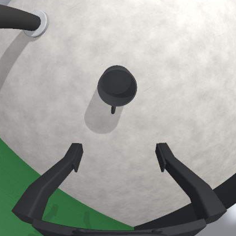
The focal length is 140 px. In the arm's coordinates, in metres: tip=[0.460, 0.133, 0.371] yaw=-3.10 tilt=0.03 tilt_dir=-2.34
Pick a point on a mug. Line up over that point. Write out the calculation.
Mug: pixel (117, 86)
Spot straight below the gripper: (117, 84)
Error right in the picture ~ 0.001 m
Error up in the picture ~ -0.007 m
Picture right, in the arm's axes = (cos(yaw), sin(yaw)) = (cos(-3.10), sin(-3.10)) = (-0.999, -0.042)
Picture up, in the arm's axes = (-sin(yaw), cos(yaw)) = (0.042, -0.999)
Move = error right * picture right + error up * picture up = 0.001 * (-0.999, -0.042) + (-0.007) * (0.042, -0.999) = (-0.001, 0.007) m
Goal = tip + move = (0.460, 0.133) + (-0.001, 0.007) = (0.459, 0.140) m
Length of the move = sqrt((-0.001)**2 + 0.007**2) = 0.007 m
Lined up to begin with (within 0.02 m)? 0.007 < 0.02, so yes
